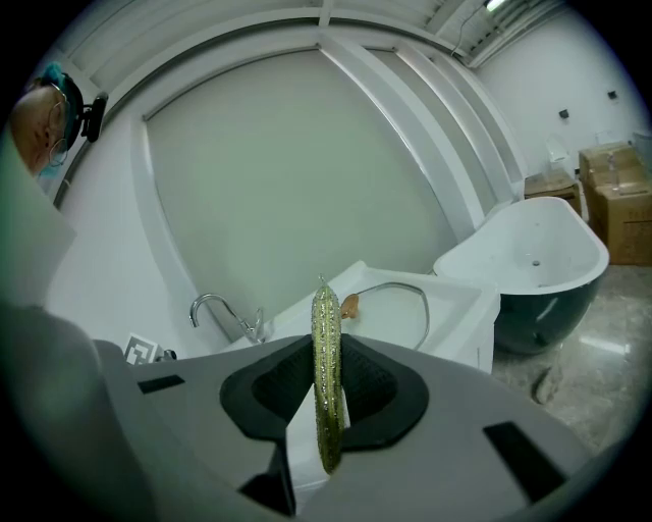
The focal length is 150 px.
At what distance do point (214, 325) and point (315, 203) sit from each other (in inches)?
32.12

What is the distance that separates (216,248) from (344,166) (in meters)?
0.81

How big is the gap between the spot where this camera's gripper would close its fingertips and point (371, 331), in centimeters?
23.3

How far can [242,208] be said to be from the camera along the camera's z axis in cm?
69.0

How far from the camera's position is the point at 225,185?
0.67m

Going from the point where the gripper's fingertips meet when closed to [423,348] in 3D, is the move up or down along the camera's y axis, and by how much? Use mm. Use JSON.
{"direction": "down", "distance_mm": 76}

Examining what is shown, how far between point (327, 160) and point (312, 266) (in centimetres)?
59.5

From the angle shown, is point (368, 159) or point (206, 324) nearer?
point (206, 324)

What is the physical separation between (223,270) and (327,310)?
30.21 inches

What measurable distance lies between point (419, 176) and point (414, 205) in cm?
24.1

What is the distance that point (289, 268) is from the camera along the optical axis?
29.22 inches

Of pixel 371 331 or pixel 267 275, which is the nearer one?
pixel 371 331

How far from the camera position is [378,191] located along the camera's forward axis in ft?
2.76

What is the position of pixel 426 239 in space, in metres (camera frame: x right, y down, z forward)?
(0.658, -0.136, 0.918)

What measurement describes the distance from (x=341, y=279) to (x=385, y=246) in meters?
0.39

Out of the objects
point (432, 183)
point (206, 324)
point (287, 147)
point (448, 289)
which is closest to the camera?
point (448, 289)

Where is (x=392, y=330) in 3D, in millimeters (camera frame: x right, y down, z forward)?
(123, 134, 261)

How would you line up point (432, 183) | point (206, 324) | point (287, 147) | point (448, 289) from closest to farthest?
point (448, 289) → point (206, 324) → point (287, 147) → point (432, 183)

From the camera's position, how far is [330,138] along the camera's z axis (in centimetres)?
77.7

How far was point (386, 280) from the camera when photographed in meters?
0.45

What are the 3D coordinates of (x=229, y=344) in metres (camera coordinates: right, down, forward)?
(-0.509, 0.441, 0.666)

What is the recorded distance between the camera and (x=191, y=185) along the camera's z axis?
62.3cm

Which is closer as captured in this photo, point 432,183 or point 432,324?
point 432,324

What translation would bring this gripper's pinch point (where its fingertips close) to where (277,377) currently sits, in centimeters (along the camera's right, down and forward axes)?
(-1.8, 0.6, -4.2)

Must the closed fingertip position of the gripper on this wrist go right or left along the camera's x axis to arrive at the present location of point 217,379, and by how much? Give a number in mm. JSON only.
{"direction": "left", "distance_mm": 38}

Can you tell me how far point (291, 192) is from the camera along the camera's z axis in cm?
73.9

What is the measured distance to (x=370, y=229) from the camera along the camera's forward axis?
2.725 ft
